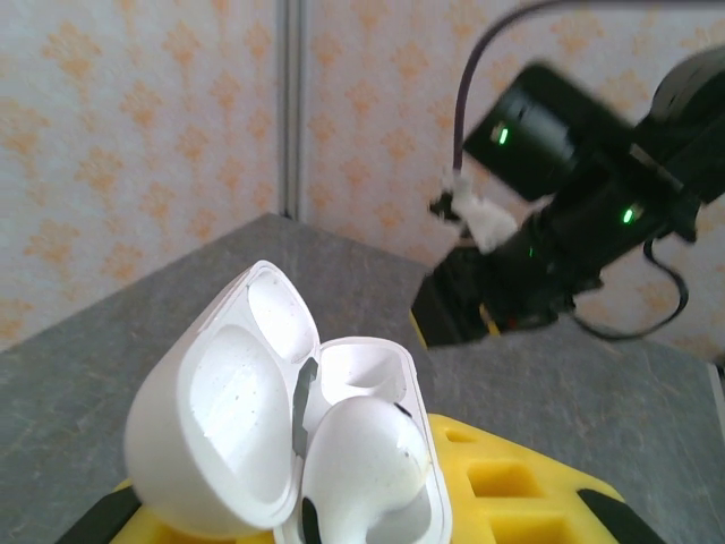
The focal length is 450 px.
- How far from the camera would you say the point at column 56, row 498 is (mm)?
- Estimated at 349 mm.
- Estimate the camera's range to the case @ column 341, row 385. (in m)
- The case @ column 341, row 385 sits about 0.092 m away.
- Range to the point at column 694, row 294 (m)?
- The depth is 0.598 m.
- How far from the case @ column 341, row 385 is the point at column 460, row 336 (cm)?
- 24.4 cm or so.
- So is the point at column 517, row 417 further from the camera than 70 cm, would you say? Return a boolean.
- False
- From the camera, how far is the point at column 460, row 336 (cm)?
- Roughly 32.2 cm.
